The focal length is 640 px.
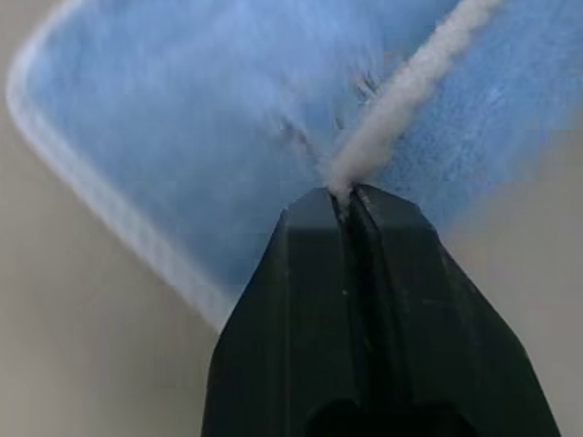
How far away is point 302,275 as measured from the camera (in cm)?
7.0

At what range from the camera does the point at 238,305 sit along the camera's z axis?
0.243ft

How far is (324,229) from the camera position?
0.257 feet

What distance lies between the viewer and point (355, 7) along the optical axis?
136 millimetres

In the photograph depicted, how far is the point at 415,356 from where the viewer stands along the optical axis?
0.204ft

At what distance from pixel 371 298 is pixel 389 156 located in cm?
3.8

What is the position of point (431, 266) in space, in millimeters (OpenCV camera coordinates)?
(15, 5, 72)

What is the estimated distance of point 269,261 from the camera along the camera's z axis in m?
0.076

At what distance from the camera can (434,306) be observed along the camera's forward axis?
67 mm

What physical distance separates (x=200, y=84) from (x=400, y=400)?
0.093 m

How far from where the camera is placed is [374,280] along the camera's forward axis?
72mm

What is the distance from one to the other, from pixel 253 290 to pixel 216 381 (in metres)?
0.013

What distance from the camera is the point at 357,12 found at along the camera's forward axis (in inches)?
5.29

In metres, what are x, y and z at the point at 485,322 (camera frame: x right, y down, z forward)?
(0.020, 0.011, 0.068)

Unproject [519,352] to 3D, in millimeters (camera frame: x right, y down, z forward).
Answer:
(23, 13, 66)
